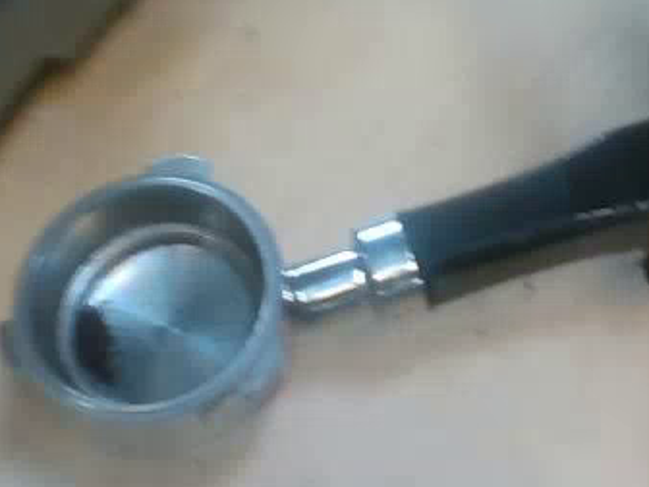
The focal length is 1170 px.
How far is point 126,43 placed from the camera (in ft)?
1.233

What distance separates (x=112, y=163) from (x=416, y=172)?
91 mm

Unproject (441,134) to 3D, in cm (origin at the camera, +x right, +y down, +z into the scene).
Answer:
(3.6, -3.4, 36.6)

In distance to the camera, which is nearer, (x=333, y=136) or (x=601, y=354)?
(x=601, y=354)

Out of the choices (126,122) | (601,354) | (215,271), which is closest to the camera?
(215,271)

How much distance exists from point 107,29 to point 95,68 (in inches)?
0.63

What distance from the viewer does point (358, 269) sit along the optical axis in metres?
0.298

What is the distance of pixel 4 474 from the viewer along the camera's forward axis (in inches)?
11.66

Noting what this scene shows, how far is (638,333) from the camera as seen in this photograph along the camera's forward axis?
1.090 ft

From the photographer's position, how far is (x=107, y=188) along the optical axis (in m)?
0.284

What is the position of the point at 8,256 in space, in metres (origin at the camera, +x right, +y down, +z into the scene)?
(-0.088, 0.004, 0.330)

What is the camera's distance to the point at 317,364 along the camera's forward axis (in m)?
0.319

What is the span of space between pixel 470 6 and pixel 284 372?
0.151 meters

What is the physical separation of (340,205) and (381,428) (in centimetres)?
7.2

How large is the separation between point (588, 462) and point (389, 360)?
0.198ft

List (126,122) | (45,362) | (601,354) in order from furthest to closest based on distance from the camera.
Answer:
(126,122), (601,354), (45,362)

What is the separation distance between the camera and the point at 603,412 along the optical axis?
31.8 centimetres

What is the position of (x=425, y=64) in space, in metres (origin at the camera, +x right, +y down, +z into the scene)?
(0.033, -0.058, 0.381)

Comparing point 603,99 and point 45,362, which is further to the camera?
point 603,99

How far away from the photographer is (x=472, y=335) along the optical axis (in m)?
0.328

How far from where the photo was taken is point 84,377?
0.283 metres

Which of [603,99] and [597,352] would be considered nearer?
[597,352]
